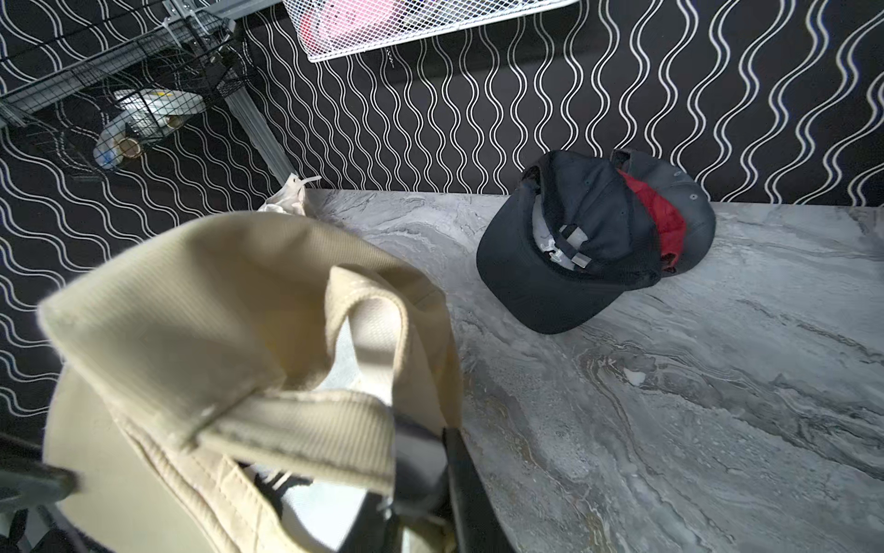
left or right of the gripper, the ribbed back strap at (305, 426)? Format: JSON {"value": "left"}
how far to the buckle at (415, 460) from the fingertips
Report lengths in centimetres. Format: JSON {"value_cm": 2.1}
